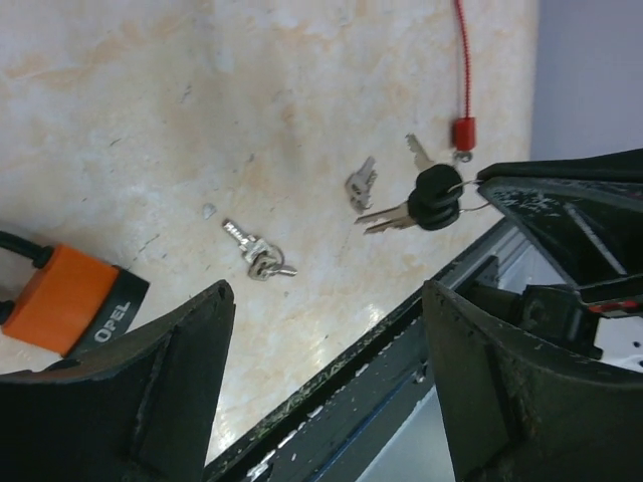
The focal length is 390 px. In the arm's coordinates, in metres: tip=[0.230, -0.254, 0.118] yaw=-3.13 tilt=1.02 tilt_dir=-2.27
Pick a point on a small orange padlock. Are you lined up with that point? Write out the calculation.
Small orange padlock: pixel (78, 301)
Going straight down, the gripper lands at: (191, 253)
Offset right in the image ≈ -0.064 m
Offset up in the image ≈ -0.008 m
Image right, in the arm's axes = (cos(yaw), sin(yaw)) = (cos(-3.13), sin(-3.13)) = (-1.000, -0.012)
Image up, in the arm's axes = (-sin(yaw), cos(yaw)) = (0.012, -1.000)
Move = offset right * image right + offset up * image up = -0.064 * (-1.000, -0.012) + (-0.008) * (0.012, -1.000) = (0.064, 0.009) m
New position = tip + move = (0.230, -0.254) + (0.064, 0.009) = (0.294, -0.245) m
Distance to move = sqrt(0.064^2 + 0.009^2) = 0.065 m
Lined up (within 0.02 m)? 0.065 >= 0.02, so no
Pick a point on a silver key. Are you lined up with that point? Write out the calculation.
Silver key: pixel (360, 181)
Going straight down, the gripper lands at: (191, 253)
Offset right in the image ≈ 0.148 m
Offset up in the image ≈ 0.038 m
Image right, in the arm's axes = (cos(yaw), sin(yaw)) = (cos(-3.13), sin(-3.13)) = (-1.000, -0.012)
Image up, in the arm's axes = (-sin(yaw), cos(yaw)) = (0.012, -1.000)
Move = offset right * image right + offset up * image up = 0.148 * (-1.000, -0.012) + 0.038 * (0.012, -1.000) = (-0.148, -0.040) m
New position = tip + move = (0.230, -0.254) + (-0.148, -0.040) = (0.082, -0.294) m
Distance to move = sqrt((-0.148)^2 + (-0.040)^2) = 0.153 m
Lined up (within 0.02 m)? 0.153 >= 0.02, so no
